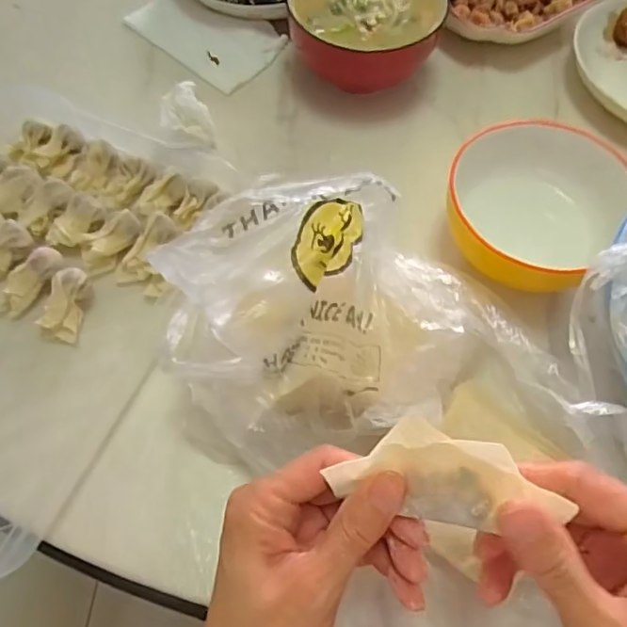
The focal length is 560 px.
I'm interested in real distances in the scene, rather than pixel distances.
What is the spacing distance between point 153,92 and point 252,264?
0.895 feet

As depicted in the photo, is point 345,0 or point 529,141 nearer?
point 529,141

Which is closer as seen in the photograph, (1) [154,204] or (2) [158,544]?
(2) [158,544]

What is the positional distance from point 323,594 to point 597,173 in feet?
1.073

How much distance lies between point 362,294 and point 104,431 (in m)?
0.185

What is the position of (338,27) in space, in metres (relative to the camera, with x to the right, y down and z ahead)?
(0.019, -0.219, 0.431)

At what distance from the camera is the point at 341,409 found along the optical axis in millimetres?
294

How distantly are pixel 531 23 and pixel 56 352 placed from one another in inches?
18.24

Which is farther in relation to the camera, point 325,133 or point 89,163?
point 325,133

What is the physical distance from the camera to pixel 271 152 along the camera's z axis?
0.456m

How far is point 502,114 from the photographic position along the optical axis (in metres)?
0.484

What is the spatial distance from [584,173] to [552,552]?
0.281 m

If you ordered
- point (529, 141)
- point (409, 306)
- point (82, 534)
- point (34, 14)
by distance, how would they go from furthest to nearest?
point (34, 14)
point (529, 141)
point (82, 534)
point (409, 306)

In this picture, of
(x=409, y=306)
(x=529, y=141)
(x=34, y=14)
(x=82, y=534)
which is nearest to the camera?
(x=409, y=306)

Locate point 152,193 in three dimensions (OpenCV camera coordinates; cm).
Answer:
(-11.8, -8.8, 41.2)

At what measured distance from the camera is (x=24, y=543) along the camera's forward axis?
302mm

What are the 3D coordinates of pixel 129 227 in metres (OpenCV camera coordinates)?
(-0.129, -0.060, 0.394)

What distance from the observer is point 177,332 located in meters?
0.297

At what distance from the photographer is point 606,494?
22.0 centimetres

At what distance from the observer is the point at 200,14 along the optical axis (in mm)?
512

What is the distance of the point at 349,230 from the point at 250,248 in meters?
0.056

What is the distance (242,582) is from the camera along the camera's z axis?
230 mm

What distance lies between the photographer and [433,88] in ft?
1.589
